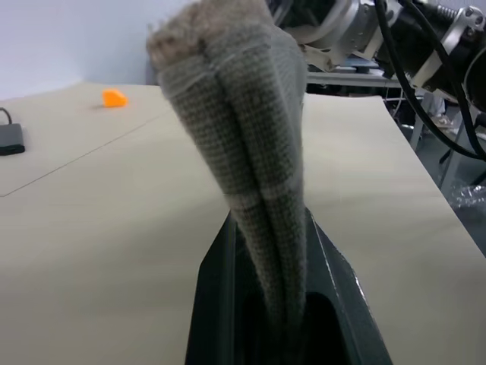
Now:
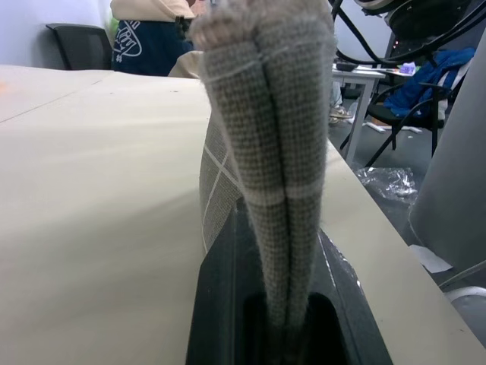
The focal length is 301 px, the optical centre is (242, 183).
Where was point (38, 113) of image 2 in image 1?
[151, 126]
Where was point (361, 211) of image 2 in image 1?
[445, 231]
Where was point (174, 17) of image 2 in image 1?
hidden
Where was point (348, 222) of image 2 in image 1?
[430, 241]
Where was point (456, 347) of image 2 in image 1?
out of view
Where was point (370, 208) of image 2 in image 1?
[458, 229]
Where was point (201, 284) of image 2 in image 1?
on the gripper
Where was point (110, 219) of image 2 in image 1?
[206, 217]
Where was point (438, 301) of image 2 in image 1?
out of view
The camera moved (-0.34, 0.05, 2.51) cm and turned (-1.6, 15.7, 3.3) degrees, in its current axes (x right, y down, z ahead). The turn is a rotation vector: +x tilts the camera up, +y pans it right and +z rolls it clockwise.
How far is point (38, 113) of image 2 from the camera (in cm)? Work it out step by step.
In image 1: (151, 126)
Lens distortion: small
With the camera's turn undone = (151, 126) rotated by (1.6, -15.7, -3.3) degrees = (45, 117)
Shift in x = 45 - 38 = 7 px, too small to triangulate
Depth by eye ~ 38.3 cm
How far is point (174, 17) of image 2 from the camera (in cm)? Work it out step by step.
In image 1: hidden, so can't triangulate
Depth by eye ~ 95.4 cm
